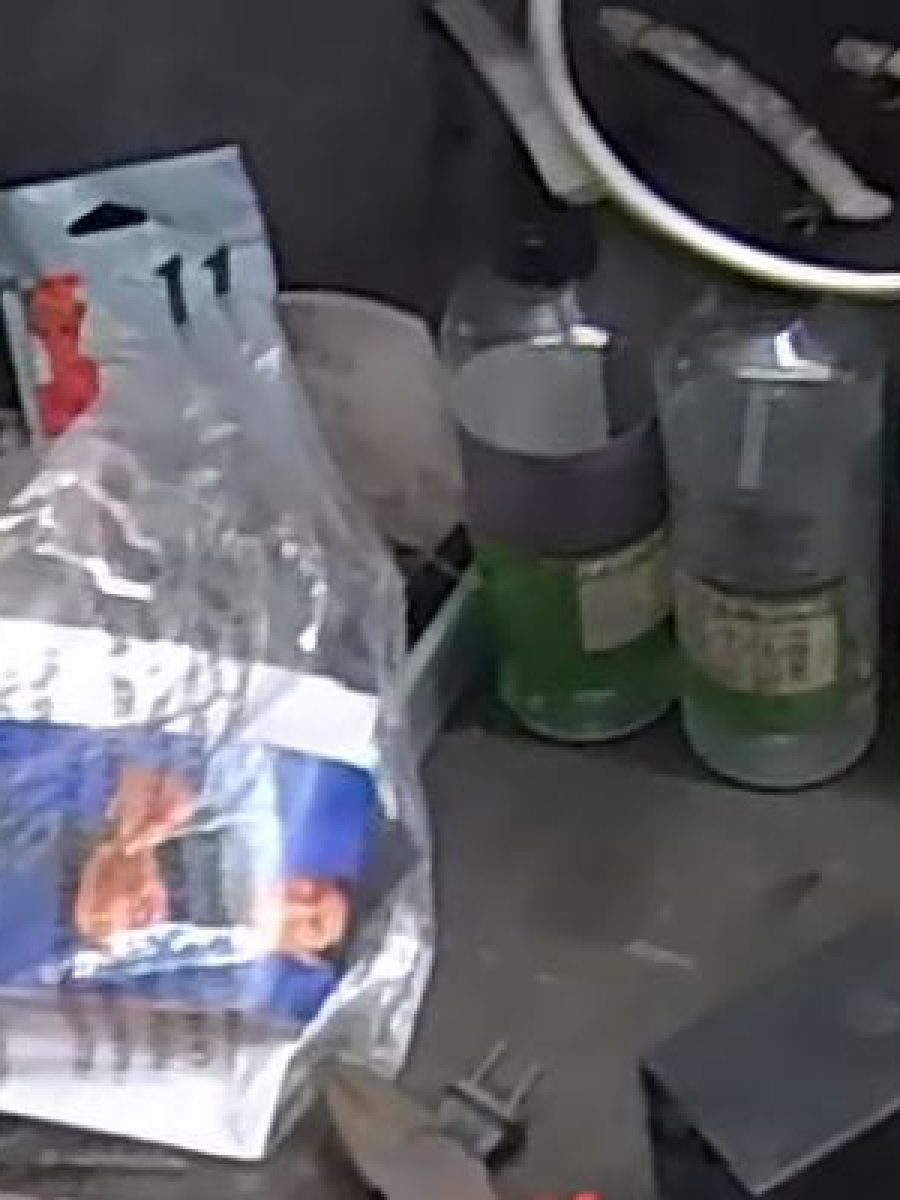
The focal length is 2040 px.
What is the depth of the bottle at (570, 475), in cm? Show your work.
Edge pixels: (520, 220), (607, 739)
Actual size ~ 16.4 cm
Size in pixels = sqrt((607 - 520)**2 + (739 - 220)**2) = 526 px
Distance = focal length * actual size / size in pixels = 2040 * 16.4 / 526 = 63.6 cm
